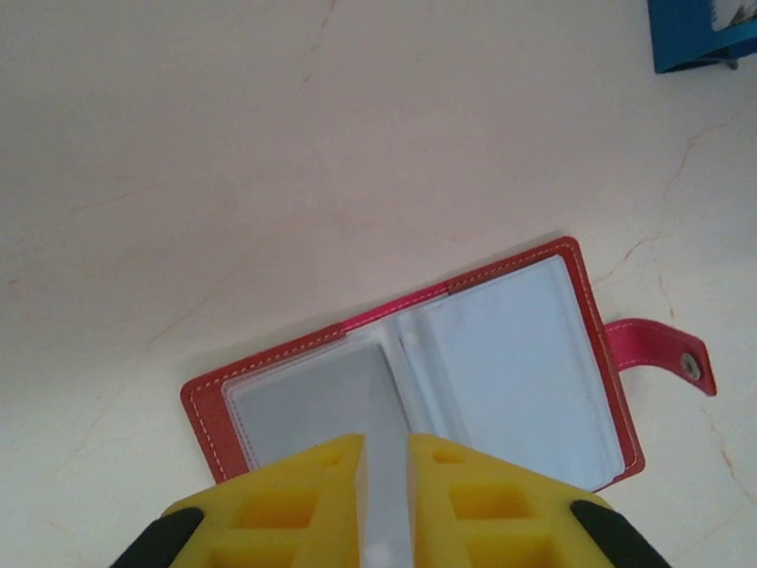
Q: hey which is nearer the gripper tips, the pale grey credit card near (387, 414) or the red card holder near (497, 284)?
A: Looking at the pale grey credit card near (387, 414) and the red card holder near (497, 284), the one closer to the robot's fingers is the pale grey credit card.
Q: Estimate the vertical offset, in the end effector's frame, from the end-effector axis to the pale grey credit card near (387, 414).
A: The up/down move of the end effector in its own frame that lines it up with the pale grey credit card near (387, 414) is 0.047 m down.
